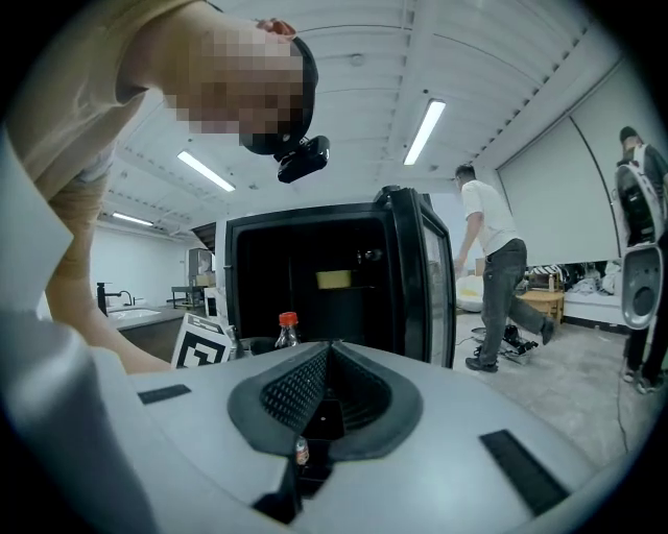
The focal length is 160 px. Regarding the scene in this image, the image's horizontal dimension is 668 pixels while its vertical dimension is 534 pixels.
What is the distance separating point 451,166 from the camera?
254.2 cm

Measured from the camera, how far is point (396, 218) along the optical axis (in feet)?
0.86

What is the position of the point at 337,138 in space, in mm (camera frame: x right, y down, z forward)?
(76, -1930, 2014)

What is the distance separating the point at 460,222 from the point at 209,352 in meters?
4.60

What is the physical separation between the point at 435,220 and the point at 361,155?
278.8 cm

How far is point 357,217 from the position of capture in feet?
1.01

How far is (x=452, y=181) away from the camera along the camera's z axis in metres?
3.09

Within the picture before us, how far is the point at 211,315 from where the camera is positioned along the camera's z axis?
304.6cm

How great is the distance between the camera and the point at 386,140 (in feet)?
6.72

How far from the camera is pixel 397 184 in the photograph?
3.28 metres

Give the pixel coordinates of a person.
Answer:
[499, 272]

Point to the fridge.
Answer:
(324, 276)

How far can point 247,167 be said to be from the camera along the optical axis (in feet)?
7.84

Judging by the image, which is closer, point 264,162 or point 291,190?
point 264,162

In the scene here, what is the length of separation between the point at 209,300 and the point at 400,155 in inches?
197.45

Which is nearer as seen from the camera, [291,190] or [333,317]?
[333,317]

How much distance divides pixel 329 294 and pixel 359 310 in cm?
13.2

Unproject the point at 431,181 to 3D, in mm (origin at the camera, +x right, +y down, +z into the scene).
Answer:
(2367, -1983, 3144)

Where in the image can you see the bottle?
(286, 330)

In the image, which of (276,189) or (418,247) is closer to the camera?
(418,247)
